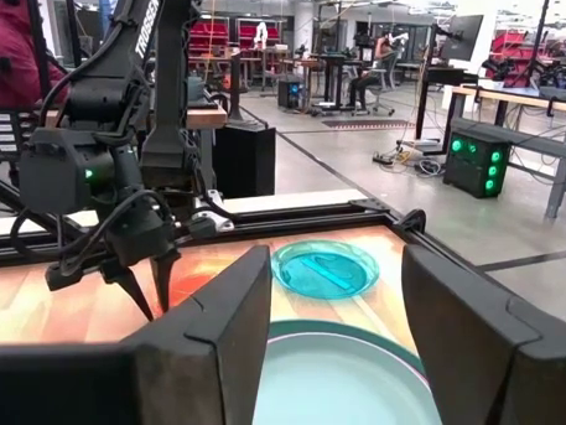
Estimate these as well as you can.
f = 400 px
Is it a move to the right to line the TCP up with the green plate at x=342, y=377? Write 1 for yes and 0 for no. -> 1
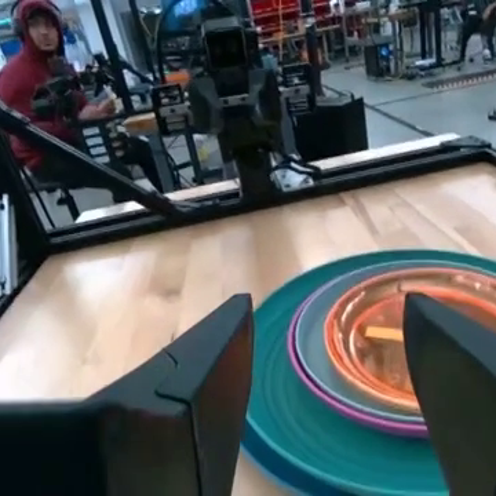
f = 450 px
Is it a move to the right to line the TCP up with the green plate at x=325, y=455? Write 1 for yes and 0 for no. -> 1
